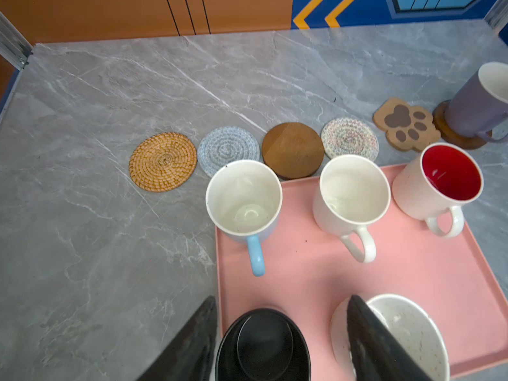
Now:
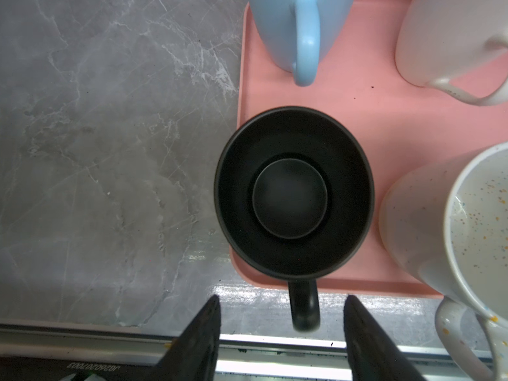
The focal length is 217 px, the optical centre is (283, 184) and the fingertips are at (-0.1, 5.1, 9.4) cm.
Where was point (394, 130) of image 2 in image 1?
[325, 268]
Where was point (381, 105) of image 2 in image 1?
[314, 253]
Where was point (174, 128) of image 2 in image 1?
[169, 306]
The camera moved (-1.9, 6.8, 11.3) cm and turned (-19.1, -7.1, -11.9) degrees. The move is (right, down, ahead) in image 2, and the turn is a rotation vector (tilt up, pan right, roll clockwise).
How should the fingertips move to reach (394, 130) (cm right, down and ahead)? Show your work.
Same point in image 1: (325, 268)
Lens distortion: small, but non-square pixels can throw off triangulation
Depth by eye ≈ 20.9 cm
Right of the camera ≈ 10.7 cm
Down from the camera ≈ -4.9 cm
From the fingertips = (right, down, depth) − fingertips = (10.7, -4.9, 20.9) − (-0.1, 5.1, 9.4) = (10.8, -10.0, 11.5) cm
Would the fingertips close on that exact spot? no
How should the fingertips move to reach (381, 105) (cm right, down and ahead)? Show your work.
Same point in image 1: (314, 253)
Lens distortion: small, but non-square pixels can throw off triangulation
Depth by eye ≈ 21.1 cm
Right of the camera ≈ 9.6 cm
Down from the camera ≈ -7.2 cm
From the fingertips = (right, down, depth) − fingertips = (9.6, -7.2, 21.1) − (-0.1, 5.1, 9.4) = (9.7, -12.3, 11.7) cm
Would the fingertips close on that exact spot? no
